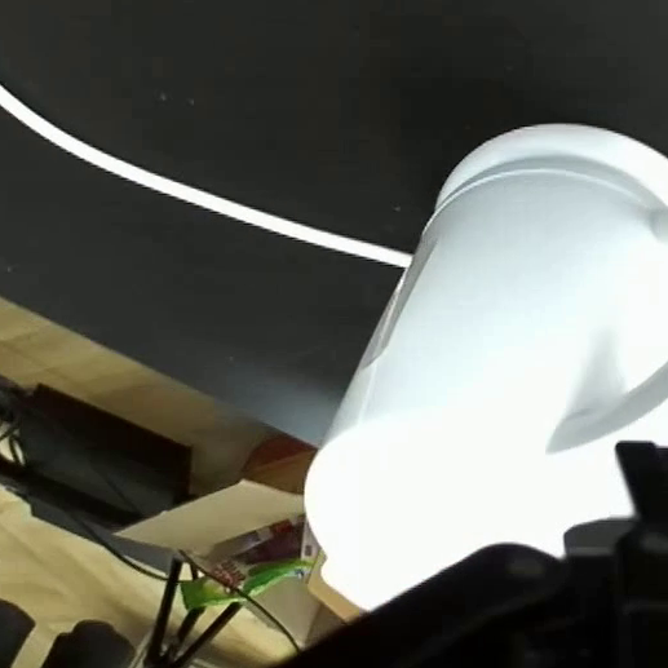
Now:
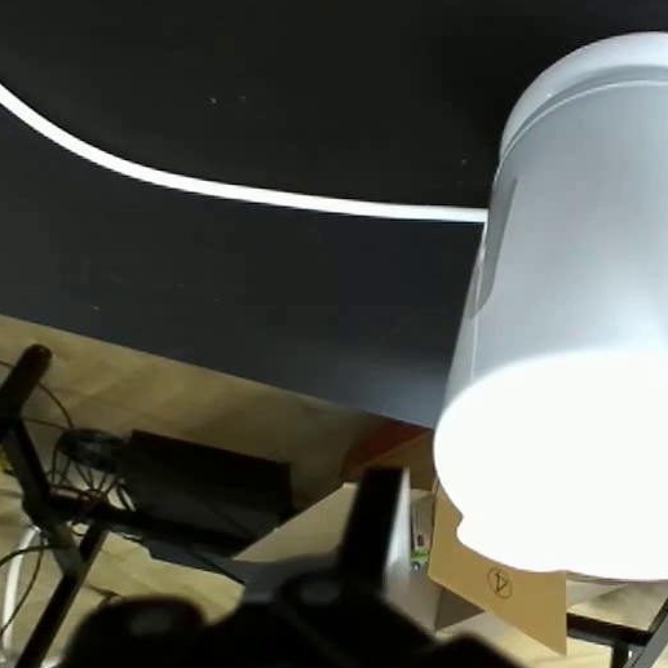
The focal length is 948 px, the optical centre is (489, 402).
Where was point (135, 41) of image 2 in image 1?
[102, 22]
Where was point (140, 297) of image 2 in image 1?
[60, 265]
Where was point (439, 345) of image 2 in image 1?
[340, 375]
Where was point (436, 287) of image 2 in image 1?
[350, 319]
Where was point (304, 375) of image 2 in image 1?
[211, 373]
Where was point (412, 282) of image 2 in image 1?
[329, 310]
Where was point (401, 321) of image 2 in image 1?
[315, 341]
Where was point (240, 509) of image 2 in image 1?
[133, 485]
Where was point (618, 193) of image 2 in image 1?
[527, 274]
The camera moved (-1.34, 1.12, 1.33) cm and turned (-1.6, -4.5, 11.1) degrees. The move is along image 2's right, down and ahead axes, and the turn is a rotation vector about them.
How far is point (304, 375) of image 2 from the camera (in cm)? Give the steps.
In image 1: (211, 373)
Lens distortion: small
With the camera's turn undone = (211, 373) rotated by (1.6, 4.5, -11.1) degrees = (287, 393)
Shift in y = 393 - 375 = 18 px
Pixels from centre = 393 - 402 = -9 px
Depth = (focal length * move down - pixels from centre * move ahead) / shift = (948 * 1.12 - (-9) * 1.33) / 18 = (1061.76 - (-11.97)) / 18 = 1073.73 / 18 = 59.7 cm
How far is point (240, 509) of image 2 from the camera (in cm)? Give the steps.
In image 1: (133, 485)
Lens distortion: small
With the camera's turn undone = (133, 485) rotated by (1.6, 4.5, -11.1) degrees = (235, 515)
Shift in y = 515 - 509 = 6 px, too small to triangulate
Depth by eye ~ 211.9 cm
